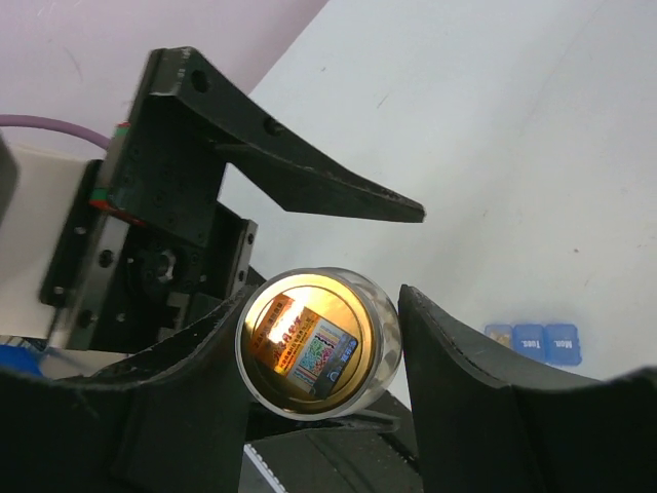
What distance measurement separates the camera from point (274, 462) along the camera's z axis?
0.465 m

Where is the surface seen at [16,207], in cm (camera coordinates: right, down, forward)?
(-10.2, -1.3, 12.8)

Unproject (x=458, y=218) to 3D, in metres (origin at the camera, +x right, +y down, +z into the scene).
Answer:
(0.154, -0.038, 0.493)

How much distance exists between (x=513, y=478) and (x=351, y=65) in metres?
0.686

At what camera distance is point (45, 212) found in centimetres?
13.1

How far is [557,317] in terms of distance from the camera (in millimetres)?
413

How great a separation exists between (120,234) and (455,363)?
12.5 centimetres

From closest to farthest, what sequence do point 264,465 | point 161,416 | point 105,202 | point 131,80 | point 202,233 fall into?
point 161,416 → point 105,202 → point 202,233 → point 264,465 → point 131,80

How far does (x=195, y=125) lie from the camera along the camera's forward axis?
0.496 ft

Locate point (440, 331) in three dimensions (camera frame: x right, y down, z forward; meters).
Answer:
(0.026, 0.020, 0.097)

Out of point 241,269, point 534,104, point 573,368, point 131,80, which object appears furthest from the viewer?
point 131,80

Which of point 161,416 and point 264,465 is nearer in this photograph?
point 161,416

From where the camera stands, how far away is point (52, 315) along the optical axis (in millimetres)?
130

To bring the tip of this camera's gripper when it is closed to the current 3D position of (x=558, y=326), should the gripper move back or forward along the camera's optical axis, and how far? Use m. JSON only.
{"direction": "forward", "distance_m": 0.242}

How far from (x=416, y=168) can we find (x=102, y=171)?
454 millimetres

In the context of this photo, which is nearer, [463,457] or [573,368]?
[463,457]

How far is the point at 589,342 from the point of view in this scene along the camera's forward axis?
394 millimetres

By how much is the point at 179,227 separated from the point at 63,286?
45 millimetres

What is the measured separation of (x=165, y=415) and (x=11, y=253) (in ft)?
0.335

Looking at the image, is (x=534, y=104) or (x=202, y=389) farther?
(x=534, y=104)

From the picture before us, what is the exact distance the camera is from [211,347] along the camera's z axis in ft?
0.290

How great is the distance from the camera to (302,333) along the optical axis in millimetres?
109

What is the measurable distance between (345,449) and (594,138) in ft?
1.502

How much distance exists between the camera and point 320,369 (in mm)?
106

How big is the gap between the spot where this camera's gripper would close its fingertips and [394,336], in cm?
3.7

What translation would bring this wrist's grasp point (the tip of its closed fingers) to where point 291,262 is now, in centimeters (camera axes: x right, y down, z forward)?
(-5.7, 0.2, 41.1)

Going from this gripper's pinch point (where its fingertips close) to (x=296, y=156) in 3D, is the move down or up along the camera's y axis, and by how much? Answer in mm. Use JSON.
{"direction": "up", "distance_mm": 55}
